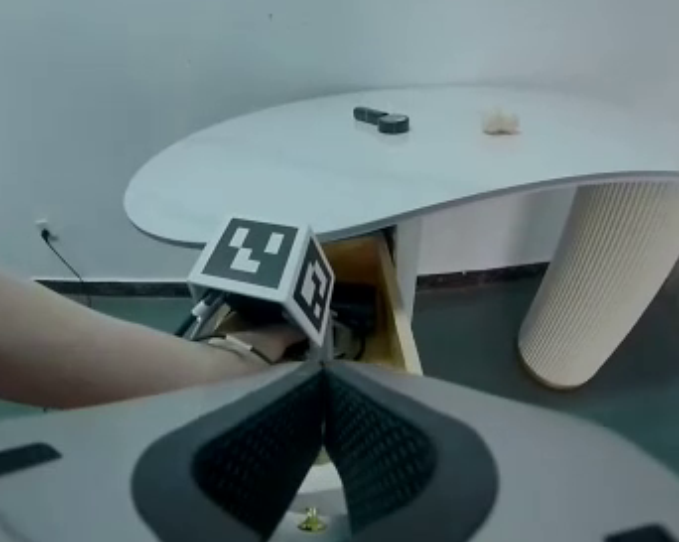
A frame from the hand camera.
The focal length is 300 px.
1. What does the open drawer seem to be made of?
The drawer seems to be made of light wood.
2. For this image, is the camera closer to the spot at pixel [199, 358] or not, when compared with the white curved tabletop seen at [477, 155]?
yes
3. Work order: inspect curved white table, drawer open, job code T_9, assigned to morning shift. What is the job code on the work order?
T_9
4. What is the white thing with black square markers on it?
A marker cube
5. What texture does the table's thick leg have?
Ribbed
